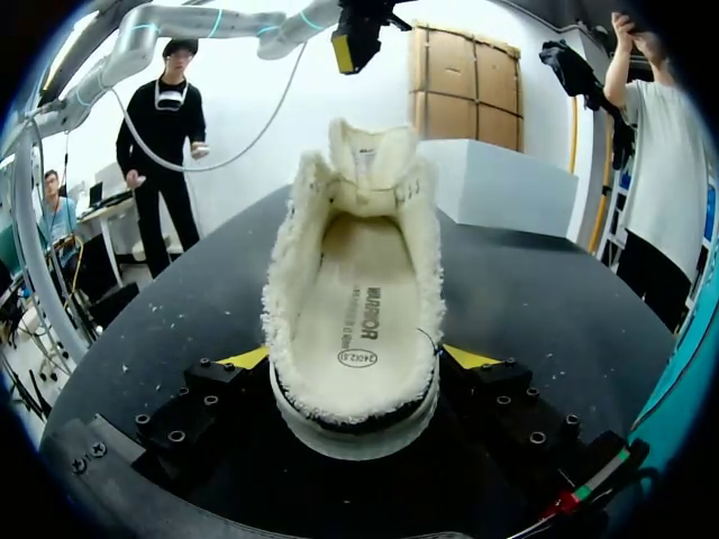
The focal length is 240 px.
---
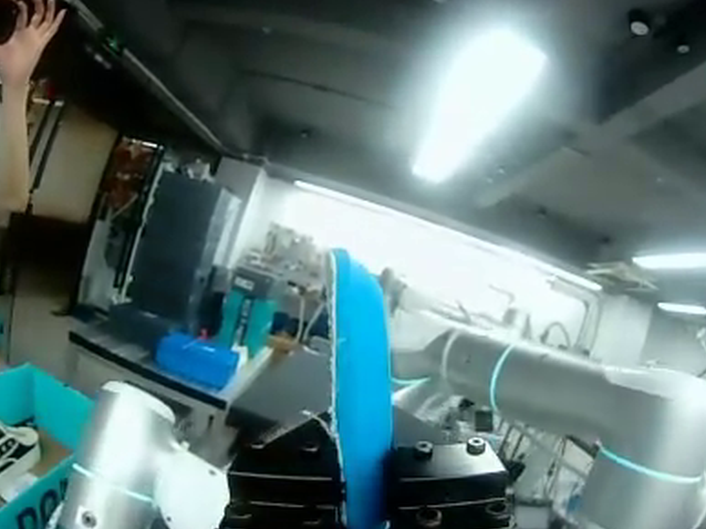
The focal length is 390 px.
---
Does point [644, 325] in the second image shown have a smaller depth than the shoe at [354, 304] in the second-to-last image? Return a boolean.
false

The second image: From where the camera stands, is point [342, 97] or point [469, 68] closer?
point [469, 68]

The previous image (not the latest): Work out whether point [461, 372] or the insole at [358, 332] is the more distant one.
the insole at [358, 332]

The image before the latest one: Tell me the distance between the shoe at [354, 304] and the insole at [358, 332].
23 mm

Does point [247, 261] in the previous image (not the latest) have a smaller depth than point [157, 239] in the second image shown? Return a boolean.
true

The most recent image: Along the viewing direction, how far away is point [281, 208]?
4906 mm

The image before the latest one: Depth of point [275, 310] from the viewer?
86 mm

